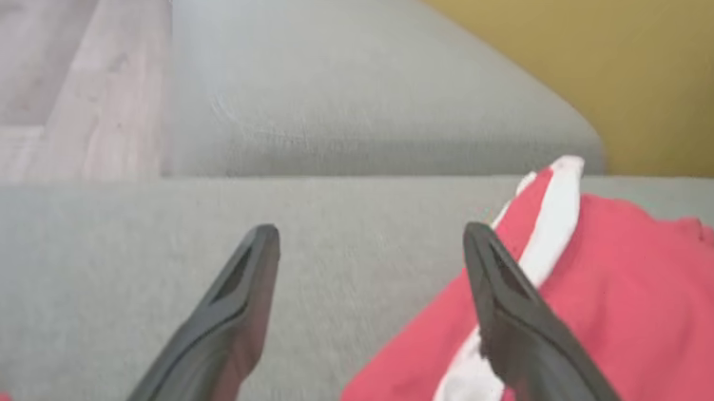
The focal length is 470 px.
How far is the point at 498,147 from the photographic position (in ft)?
1.840

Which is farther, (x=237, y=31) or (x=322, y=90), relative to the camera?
(x=237, y=31)

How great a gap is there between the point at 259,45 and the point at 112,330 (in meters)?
0.471

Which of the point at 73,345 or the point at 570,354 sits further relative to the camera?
the point at 73,345

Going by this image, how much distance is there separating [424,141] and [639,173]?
13.98 inches

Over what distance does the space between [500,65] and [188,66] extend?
0.482 metres

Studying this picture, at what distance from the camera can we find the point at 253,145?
1.533ft

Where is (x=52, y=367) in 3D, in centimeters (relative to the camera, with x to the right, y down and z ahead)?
(-11.9, 6.6, 18.2)

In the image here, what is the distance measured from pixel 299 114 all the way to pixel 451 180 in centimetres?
19.3

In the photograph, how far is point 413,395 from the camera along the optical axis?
0.154 metres

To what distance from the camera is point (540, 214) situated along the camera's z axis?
287 millimetres

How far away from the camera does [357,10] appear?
790 mm

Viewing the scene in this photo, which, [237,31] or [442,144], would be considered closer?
[442,144]

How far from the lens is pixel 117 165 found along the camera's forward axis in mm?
918

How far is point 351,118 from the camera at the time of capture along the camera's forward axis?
0.503 metres

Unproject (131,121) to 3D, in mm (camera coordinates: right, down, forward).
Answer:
(-506, -179, 1055)

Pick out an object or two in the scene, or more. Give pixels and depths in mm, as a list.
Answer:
- shorts [637, 328]: 207 mm

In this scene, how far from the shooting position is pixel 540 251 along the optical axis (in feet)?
0.816
